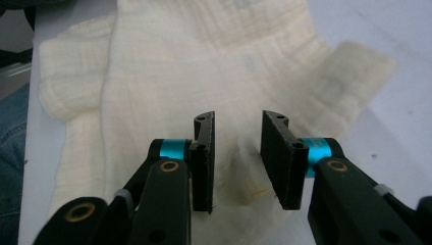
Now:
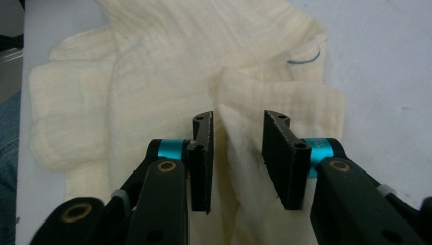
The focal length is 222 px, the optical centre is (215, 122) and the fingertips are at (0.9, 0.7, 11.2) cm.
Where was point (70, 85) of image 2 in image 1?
[72, 53]
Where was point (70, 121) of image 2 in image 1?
[72, 77]
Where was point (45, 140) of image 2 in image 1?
[51, 90]
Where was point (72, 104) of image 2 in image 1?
[73, 67]
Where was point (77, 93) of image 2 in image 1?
[78, 59]
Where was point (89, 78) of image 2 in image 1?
[87, 49]
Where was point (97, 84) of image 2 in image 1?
[94, 54]
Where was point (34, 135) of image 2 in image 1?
[42, 88]
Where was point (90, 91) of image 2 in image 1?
[88, 59]
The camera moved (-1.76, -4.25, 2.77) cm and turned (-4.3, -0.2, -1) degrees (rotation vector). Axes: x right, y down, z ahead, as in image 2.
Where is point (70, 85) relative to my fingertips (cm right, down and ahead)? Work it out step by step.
Same point in image 1: (72, 53)
Lens distortion: small
Without the rotation = (72, 53) rotated by (4.3, 0.2, 1) degrees = (71, 32)
Shift in y = 32 - 85 = -53 px
Pixels from centre = 32 - 122 = -90 px
Depth = (focal length * move down - pixels from centre * move ahead) / shift = (222 * (-4.25) - (-90) * 2.77) / (-53) = (-943.5 - (-249.3)) / (-53) = -694.2 / (-53) = 13.1 cm
Right of the camera = (x - centre x) * depth / focal length = (70 - 215) * 13.1 / 222 = -8.6 cm
Down from the camera = (y - centre y) * depth / focal length = (85 - 122) * 13.1 / 222 = -2.2 cm
Offset = (right, down, depth) - fingertips = (-8.6, -2.2, 13.1) - (0.9, 0.7, 11.2) = (-9.5, -2.9, 1.9) cm
Is that point where the fingertips would close? no
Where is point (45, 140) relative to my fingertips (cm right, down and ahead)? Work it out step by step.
Same point in image 1: (51, 90)
Lens distortion: small
Without the rotation = (51, 90) rotated by (4.3, 0.2, 1) degrees = (51, 70)
Shift in y = 70 - 140 = -70 px
Pixels from centre = 70 - 122 = -52 px
Depth = (focal length * move down - pixels from centre * move ahead) / shift = (222 * (-4.25) - (-52) * 2.77) / (-70) = (-943.5 - (-144.04)) / (-70) = -799.46 / (-70) = 11.4 cm
Right of the camera = (x - centre x) * depth / focal length = (45 - 215) * 11.4 / 222 = -8.7 cm
Down from the camera = (y - centre y) * depth / focal length = (140 - 122) * 11.4 / 222 = 0.9 cm
Offset = (right, down, depth) - fingertips = (-8.7, 0.9, 11.4) - (0.9, 0.7, 11.2) = (-9.6, 0.2, 0.2) cm
Is that point where the fingertips would close? no
